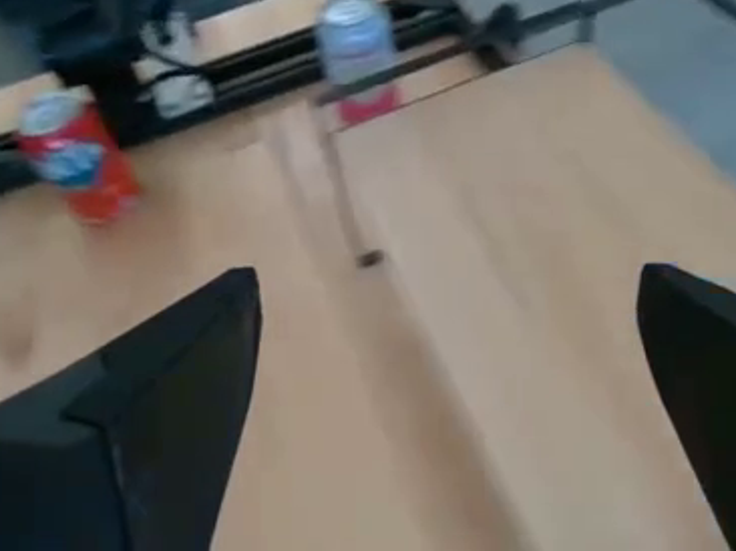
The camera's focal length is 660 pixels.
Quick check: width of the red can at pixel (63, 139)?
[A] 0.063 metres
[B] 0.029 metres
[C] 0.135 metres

[A]

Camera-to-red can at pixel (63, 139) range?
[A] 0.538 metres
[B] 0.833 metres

[A]

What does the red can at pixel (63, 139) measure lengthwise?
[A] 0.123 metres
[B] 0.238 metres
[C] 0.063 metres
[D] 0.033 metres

[A]

